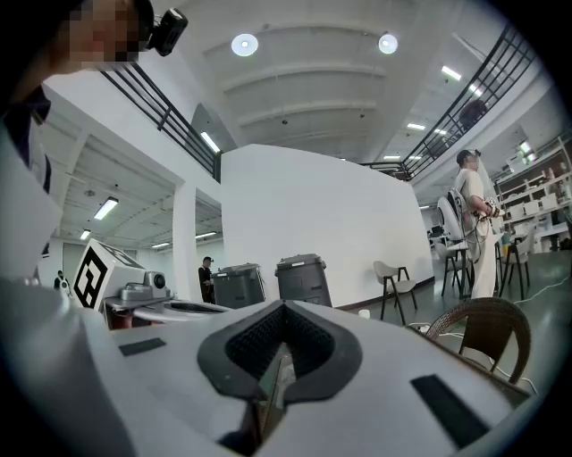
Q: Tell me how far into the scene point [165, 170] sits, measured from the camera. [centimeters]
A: 124.4
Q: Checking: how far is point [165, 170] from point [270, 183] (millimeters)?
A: 1637
